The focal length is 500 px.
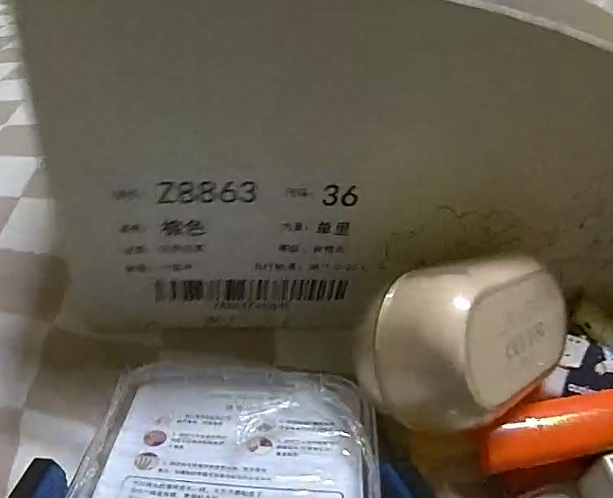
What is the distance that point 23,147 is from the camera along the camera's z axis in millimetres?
242

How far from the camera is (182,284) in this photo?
0.494ft

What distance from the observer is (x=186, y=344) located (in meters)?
0.156

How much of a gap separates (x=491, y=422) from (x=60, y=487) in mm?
116

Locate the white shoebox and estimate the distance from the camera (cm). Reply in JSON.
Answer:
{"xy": [384, 103], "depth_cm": 12.4}

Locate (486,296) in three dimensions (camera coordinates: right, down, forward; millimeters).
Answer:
(45, 10, 117)

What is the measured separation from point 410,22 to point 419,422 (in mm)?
99

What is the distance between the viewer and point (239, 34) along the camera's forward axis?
0.350 ft

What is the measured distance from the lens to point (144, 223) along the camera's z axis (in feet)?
0.445

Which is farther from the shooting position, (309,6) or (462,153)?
(462,153)

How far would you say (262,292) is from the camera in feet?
0.515

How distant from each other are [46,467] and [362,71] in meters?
0.117

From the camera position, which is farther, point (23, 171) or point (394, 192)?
point (23, 171)

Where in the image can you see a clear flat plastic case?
(230, 477)

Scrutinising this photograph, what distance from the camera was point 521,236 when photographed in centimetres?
16.0

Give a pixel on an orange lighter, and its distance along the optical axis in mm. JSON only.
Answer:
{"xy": [579, 424], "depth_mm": 131}

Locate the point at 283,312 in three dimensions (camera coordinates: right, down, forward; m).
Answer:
(-0.007, 0.021, 0.163)

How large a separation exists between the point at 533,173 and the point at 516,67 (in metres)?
0.037

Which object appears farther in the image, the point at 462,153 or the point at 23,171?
the point at 23,171

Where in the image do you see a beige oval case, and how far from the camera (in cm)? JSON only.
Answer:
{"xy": [465, 339], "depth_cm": 11.3}

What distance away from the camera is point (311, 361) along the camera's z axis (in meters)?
0.159
